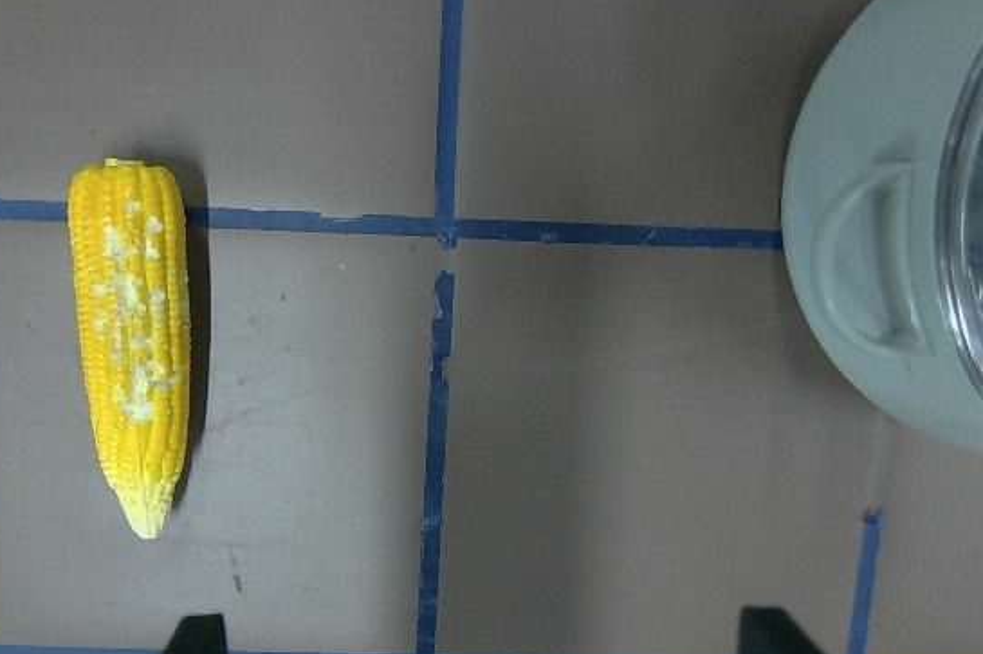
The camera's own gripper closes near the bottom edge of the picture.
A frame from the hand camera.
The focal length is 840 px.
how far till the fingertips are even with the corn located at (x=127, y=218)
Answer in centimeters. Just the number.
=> 21.8
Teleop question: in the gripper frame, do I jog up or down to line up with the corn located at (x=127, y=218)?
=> up
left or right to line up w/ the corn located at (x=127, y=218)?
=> left
